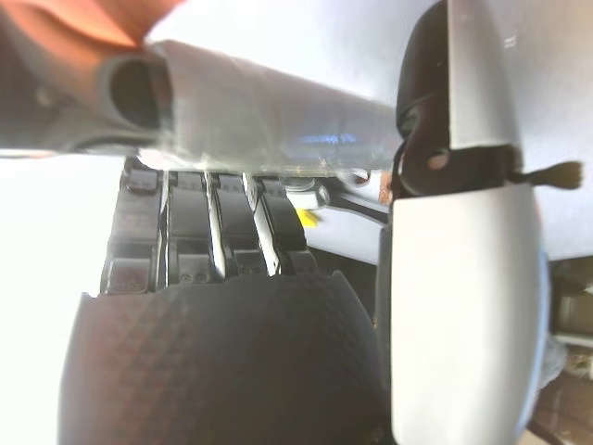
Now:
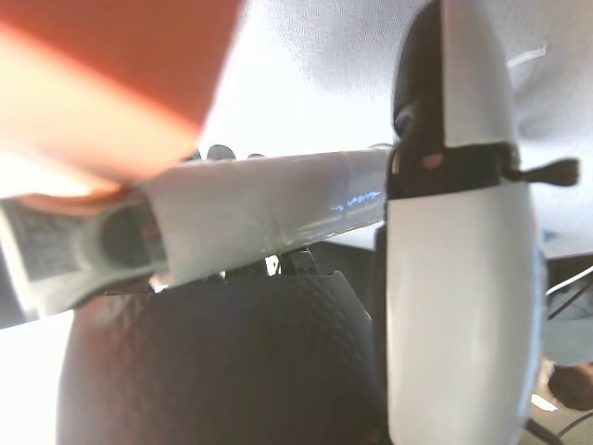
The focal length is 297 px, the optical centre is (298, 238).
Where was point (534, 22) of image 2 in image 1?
[509, 15]
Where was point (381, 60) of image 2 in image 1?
[372, 36]
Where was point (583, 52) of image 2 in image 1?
[545, 50]
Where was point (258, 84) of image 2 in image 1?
[250, 46]
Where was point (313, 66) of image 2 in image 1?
[308, 32]
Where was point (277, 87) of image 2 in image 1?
[268, 51]
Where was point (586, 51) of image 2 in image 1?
[547, 50]
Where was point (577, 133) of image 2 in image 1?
[531, 132]
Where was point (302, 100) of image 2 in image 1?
[290, 69]
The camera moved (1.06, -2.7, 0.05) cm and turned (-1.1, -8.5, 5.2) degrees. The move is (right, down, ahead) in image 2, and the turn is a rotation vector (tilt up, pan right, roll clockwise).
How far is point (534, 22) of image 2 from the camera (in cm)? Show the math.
Same point in image 1: (509, 15)
Lens distortion: too large to triangulate
Estimated depth ≈ 10.4 cm
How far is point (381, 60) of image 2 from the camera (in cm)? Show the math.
Same point in image 1: (372, 36)
Lens distortion: too large to triangulate
Estimated depth ≈ 14.5 cm
